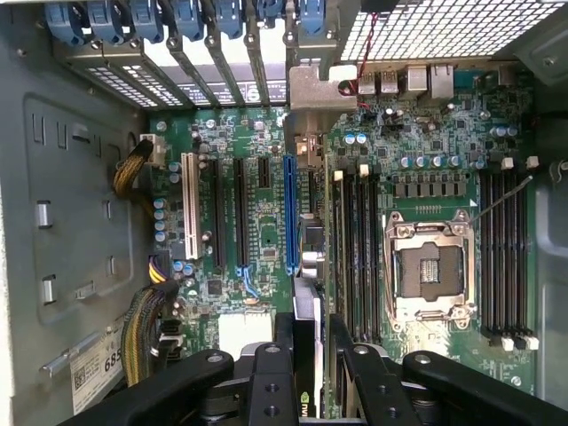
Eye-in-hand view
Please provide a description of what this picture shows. The picture shows the inside of an open grey computer case containing a green motherboard with a processor socket, memory slots, expansion slots and bundled cables, with a black gripper reaching in from the bottom edge.
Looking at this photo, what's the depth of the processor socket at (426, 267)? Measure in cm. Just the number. 29.3
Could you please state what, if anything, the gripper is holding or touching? The black gripper appears to be at the edge of an upright card installed in the board, although it is not clear whether it is gripping it.
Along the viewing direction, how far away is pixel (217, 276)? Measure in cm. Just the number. 29.5
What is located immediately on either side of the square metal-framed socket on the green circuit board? Rows of long, dark memory slots are located on both sides of the socket.
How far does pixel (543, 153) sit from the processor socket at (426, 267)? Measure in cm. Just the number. 13.2
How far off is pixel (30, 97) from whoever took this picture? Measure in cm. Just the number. 16.7
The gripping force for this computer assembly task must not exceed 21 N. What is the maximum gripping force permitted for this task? 21 N
